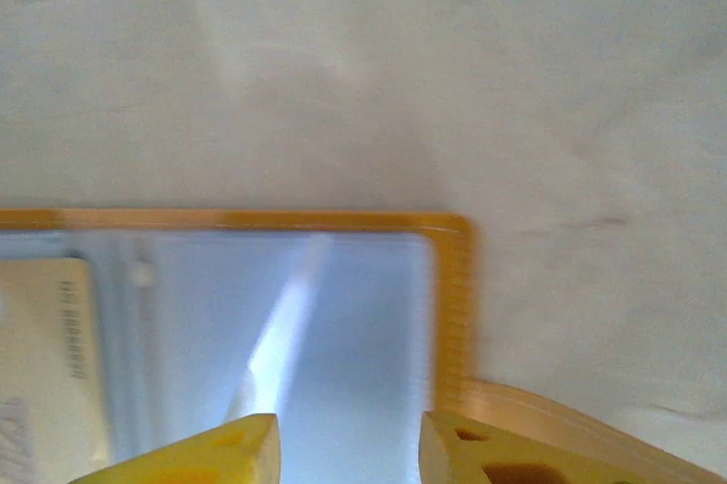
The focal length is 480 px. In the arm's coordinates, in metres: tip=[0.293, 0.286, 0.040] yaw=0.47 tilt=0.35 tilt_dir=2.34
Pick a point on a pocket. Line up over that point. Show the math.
Pocket: at (322, 330)
Going straight down, the gripper lands at: (356, 397)
Error right in the image ≈ -0.008 m
Error up in the image ≈ 0.016 m
Image right, in the arm's axes = (cos(yaw), sin(yaw)) = (cos(0.47), sin(0.47)) = (0.892, 0.453)
Image up, in the arm's axes = (-sin(yaw), cos(yaw)) = (-0.453, 0.892)
Move = error right * image right + error up * image up = -0.008 * (0.892, 0.453) + 0.016 * (-0.453, 0.892) = (-0.014, 0.011) m
New position = tip + move = (0.293, 0.286) + (-0.014, 0.011) = (0.279, 0.297) m
Length of the move = sqrt((-0.014)^2 + 0.011^2) = 0.018 m
Lined up before moving (within 0.02 m)? 0.018 < 0.02, so yes
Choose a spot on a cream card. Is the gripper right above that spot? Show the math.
Cream card: at (18, 367)
Going straight down, the gripper lands at: (356, 397)
Error right in the image ≈ -0.086 m
Error up in the image ≈ 0.005 m
Image right, in the arm's axes = (cos(yaw), sin(yaw)) = (cos(0.47), sin(0.47)) = (0.892, 0.453)
Image up, in the arm's axes = (-sin(yaw), cos(yaw)) = (-0.453, 0.892)
Move = error right * image right + error up * image up = -0.086 * (0.892, 0.453) + 0.005 * (-0.453, 0.892) = (-0.079, -0.034) m
New position = tip + move = (0.293, 0.286) + (-0.079, -0.034) = (0.214, 0.252) m
Length of the move = sqrt((-0.079)^2 + (-0.034)^2) = 0.086 m
Lined up (within 0.02 m)? 0.086 >= 0.02, so no
